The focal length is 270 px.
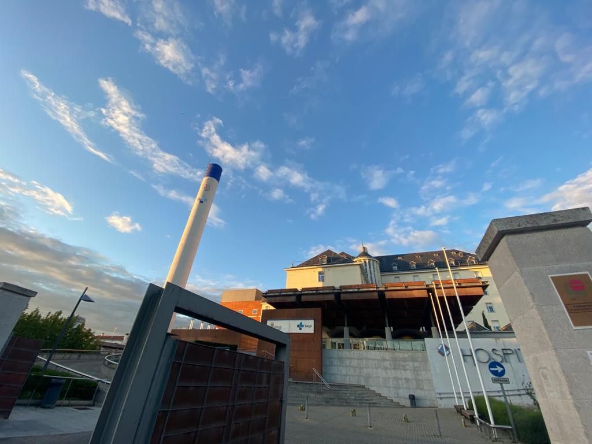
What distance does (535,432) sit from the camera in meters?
8.55

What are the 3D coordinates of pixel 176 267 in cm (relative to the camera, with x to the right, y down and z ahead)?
(-1282, 491, 2872)

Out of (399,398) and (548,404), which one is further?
(399,398)

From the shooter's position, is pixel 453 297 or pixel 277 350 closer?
pixel 277 350

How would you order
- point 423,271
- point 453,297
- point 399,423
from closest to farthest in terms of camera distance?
point 399,423 < point 453,297 < point 423,271

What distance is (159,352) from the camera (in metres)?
3.17

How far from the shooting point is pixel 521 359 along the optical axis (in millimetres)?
20312

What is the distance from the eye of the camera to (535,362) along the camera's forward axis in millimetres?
4184

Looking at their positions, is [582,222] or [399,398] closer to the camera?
[582,222]

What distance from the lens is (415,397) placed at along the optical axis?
2080 centimetres

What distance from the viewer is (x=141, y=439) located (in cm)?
290

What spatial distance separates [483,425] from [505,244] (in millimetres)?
11044

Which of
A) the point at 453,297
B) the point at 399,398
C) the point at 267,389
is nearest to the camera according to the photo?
the point at 267,389

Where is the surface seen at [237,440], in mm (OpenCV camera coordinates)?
(-931, 3473, 4266)

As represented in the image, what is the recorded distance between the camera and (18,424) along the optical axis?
7379 millimetres

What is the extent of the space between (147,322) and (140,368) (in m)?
0.49

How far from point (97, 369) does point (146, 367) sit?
2597 centimetres

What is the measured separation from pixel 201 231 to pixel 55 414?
75.6 feet

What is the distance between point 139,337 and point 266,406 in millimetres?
3228

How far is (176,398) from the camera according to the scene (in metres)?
3.32

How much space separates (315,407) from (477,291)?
63.5ft

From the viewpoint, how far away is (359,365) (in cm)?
2339

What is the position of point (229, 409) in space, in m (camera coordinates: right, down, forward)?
(-1.03, 2.88, 4.14)
